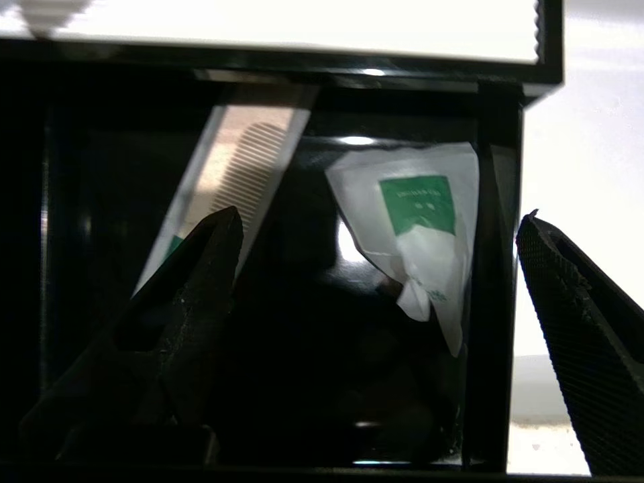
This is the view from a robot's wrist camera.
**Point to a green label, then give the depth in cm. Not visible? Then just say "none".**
417,221, 17.8 centimeters

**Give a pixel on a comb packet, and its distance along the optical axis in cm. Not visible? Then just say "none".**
244,161, 19.5 centimeters

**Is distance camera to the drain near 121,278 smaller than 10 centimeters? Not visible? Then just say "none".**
none

